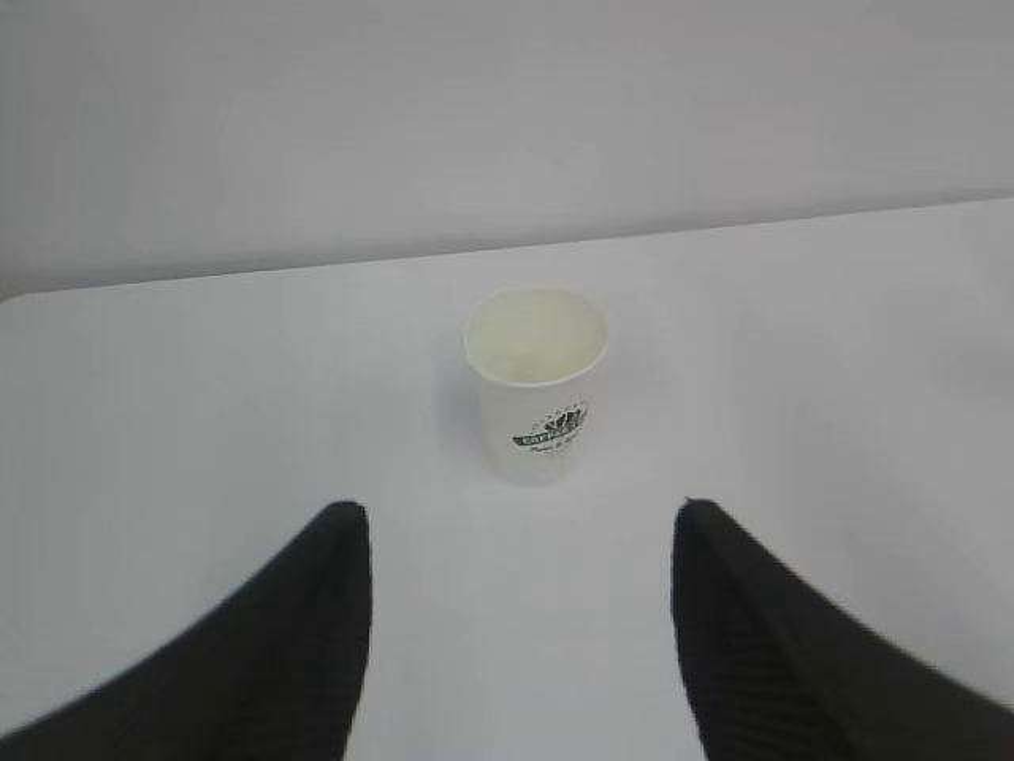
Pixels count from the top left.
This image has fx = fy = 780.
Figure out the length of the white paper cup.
13.1 cm.
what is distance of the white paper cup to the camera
52.2 cm.
